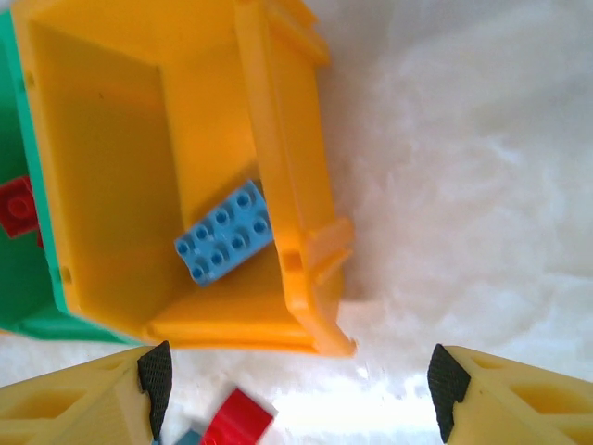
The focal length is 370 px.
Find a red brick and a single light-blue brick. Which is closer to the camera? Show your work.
Red brick: pixel (17, 209), depth ≈ 23.1 cm
Single light-blue brick: pixel (224, 233), depth ≈ 19.7 cm
Compare the depths: 19.7 < 23.1
Closer to the camera: single light-blue brick
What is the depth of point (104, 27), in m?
0.170
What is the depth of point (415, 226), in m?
0.179
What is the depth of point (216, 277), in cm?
20.3
